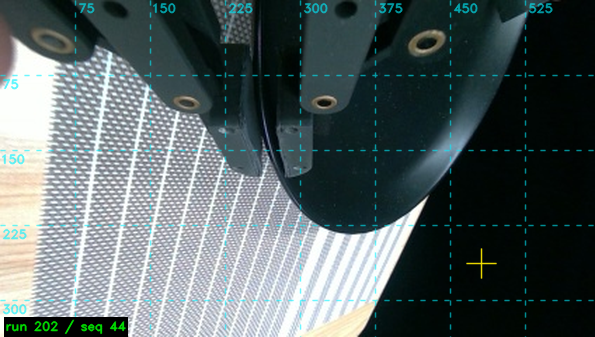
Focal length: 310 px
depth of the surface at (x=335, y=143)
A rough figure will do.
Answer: 17 cm
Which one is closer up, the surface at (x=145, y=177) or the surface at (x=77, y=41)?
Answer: the surface at (x=77, y=41)
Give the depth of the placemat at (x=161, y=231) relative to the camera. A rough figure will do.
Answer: 14 cm
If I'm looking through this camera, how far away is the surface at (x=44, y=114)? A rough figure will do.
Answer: 9 cm
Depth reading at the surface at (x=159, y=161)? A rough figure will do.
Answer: 12 cm
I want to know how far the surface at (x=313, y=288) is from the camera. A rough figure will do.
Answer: 24 cm
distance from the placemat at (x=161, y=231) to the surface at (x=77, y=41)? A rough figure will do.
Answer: 10 cm
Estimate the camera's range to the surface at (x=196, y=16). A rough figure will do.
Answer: 6 cm
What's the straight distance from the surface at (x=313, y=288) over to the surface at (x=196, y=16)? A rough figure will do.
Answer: 22 cm
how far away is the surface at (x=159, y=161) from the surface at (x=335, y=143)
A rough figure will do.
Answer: 9 cm
